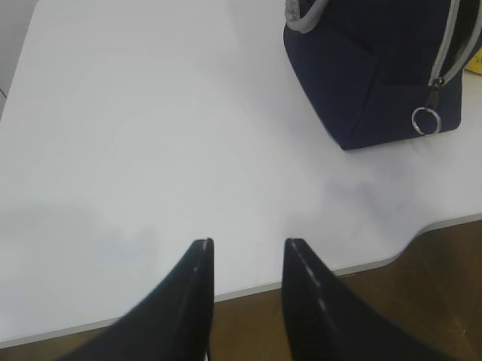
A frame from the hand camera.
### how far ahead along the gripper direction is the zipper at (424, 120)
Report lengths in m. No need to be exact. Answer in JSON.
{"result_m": 0.28}

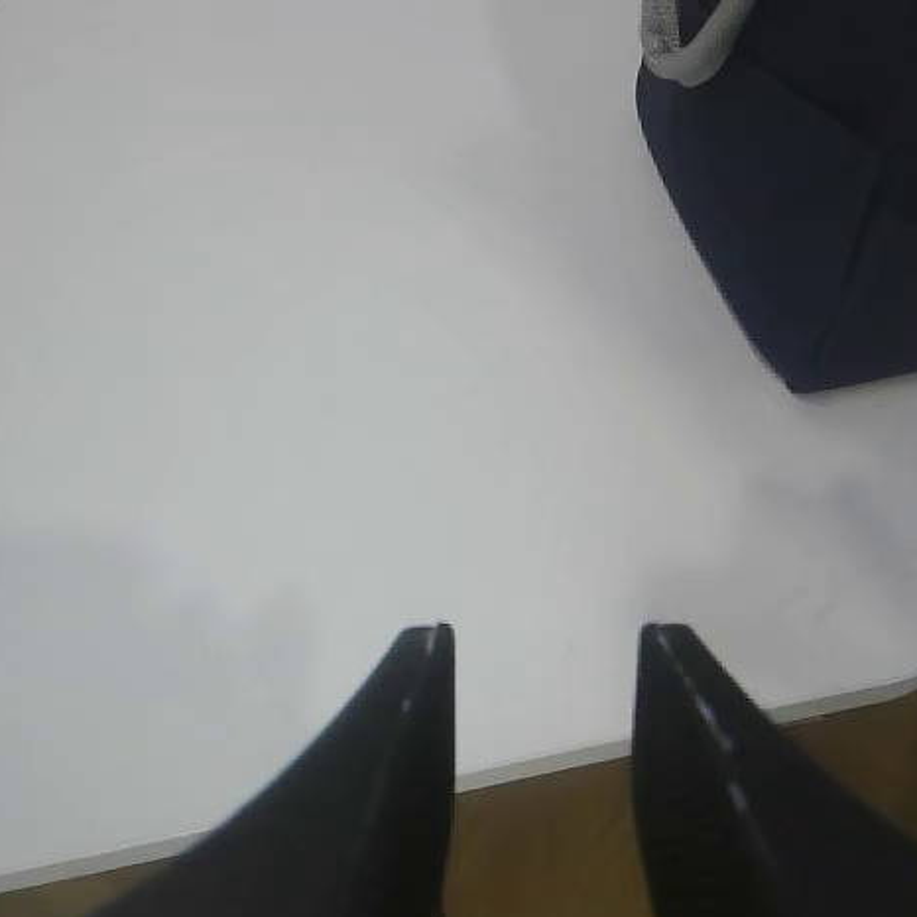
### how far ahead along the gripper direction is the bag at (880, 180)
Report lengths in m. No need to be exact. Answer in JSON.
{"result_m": 0.24}

